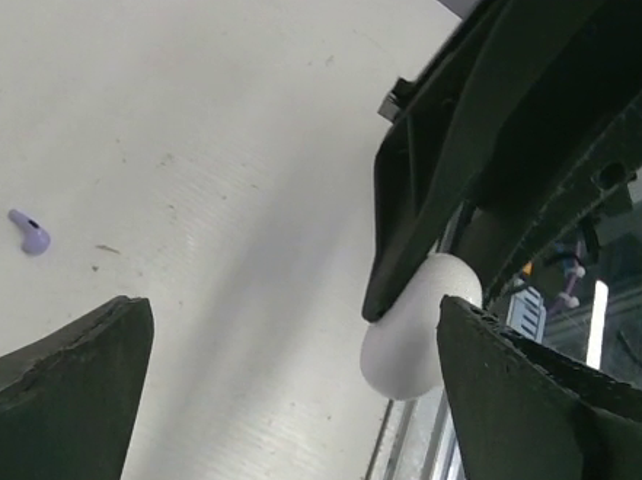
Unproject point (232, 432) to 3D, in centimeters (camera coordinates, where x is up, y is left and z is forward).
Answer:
(-12.5, 5.8, 36.7)

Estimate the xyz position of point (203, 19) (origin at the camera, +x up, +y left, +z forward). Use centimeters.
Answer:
(19.3, 10.3, 49.2)

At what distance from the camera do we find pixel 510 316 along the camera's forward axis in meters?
0.535

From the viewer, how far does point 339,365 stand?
0.426m

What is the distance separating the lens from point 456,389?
13.3cm

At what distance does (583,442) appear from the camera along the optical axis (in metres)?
0.074

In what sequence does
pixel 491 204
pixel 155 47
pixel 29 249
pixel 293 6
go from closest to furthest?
pixel 491 204 → pixel 29 249 → pixel 155 47 → pixel 293 6

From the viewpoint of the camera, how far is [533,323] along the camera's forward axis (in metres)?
0.545

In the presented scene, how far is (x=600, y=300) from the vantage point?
1.985 ft

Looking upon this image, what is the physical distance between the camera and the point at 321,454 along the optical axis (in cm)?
39.2

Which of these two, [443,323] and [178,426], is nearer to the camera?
[443,323]

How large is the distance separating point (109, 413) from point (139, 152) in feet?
1.068

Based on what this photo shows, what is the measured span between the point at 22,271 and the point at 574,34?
1.054 ft

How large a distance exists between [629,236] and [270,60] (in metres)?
0.464

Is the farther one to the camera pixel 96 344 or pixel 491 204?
pixel 491 204

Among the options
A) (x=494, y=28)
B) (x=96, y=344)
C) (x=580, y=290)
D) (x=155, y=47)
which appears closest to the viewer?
(x=96, y=344)

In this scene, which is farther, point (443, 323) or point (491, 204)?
point (491, 204)

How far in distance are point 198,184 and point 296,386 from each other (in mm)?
165

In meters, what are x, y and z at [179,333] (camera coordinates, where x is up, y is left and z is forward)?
(-0.062, 0.094, 0.375)

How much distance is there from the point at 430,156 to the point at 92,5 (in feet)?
1.190

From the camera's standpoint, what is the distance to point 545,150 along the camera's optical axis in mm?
205

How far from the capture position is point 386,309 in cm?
18.6

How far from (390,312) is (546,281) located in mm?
444
